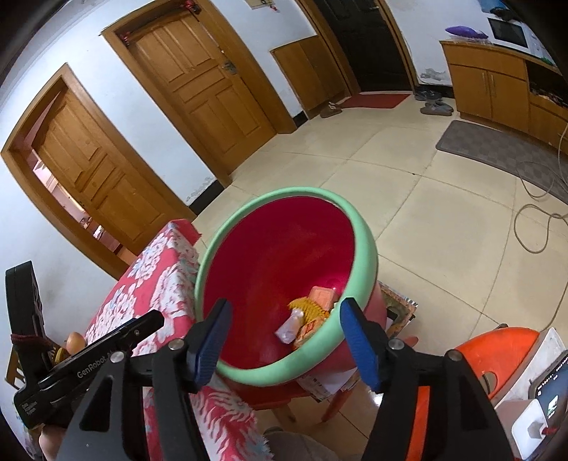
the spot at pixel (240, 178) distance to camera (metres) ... 1.857
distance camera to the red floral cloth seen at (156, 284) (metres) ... 0.308
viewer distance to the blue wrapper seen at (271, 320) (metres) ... No blue wrapper in this image.
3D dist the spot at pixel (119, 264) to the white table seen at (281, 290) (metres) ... Not in view.
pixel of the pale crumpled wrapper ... (289, 328)
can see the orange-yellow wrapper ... Yes.
